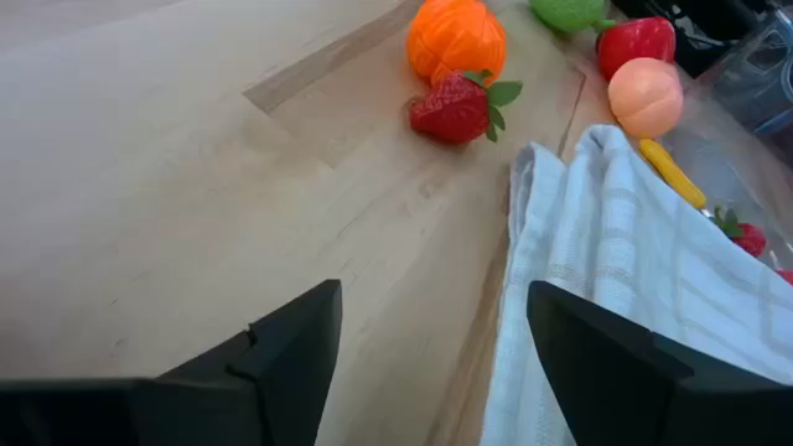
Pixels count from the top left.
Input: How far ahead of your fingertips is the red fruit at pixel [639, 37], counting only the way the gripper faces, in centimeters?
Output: 26.3 centimeters
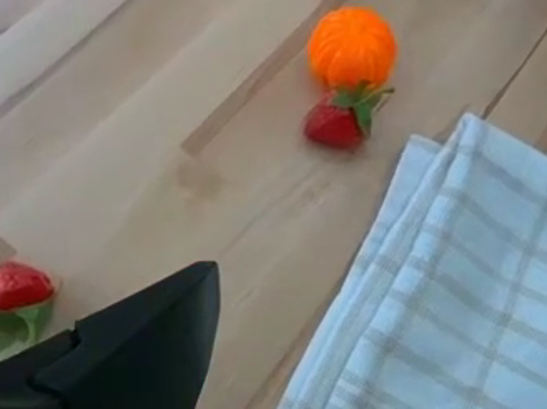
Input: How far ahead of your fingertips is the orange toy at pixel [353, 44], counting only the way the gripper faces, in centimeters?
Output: 22.1 centimeters
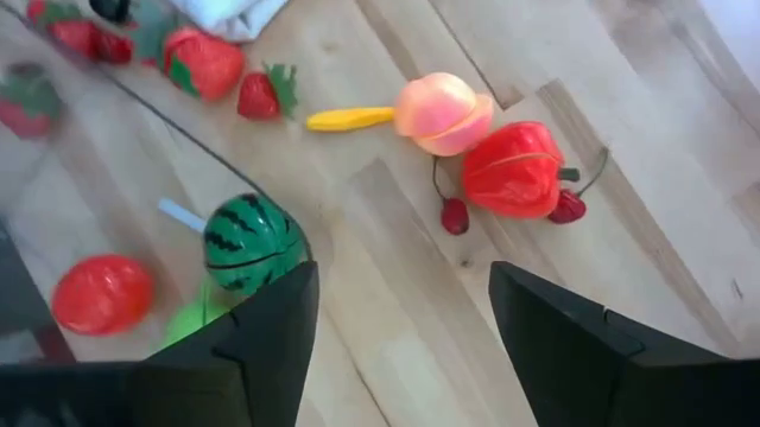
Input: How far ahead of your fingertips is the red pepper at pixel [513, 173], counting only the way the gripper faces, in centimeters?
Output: 11.6 centimeters
